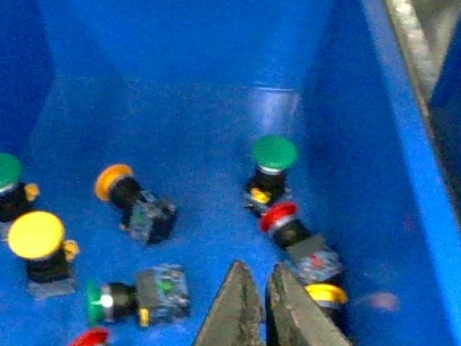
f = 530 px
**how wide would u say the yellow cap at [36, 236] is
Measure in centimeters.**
4.0 centimetres

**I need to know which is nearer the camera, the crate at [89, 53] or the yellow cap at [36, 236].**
the yellow cap

